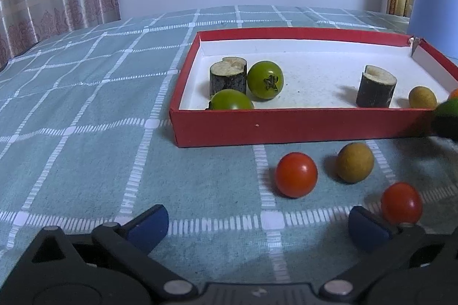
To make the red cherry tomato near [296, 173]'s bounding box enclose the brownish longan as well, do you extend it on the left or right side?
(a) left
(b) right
(b) right
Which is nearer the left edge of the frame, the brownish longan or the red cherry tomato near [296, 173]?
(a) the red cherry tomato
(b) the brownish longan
(a) the red cherry tomato
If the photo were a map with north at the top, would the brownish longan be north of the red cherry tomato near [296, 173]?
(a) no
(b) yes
(b) yes
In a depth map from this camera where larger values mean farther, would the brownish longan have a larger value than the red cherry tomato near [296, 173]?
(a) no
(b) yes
(b) yes
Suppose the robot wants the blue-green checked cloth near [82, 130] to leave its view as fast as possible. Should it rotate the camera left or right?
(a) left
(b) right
(b) right
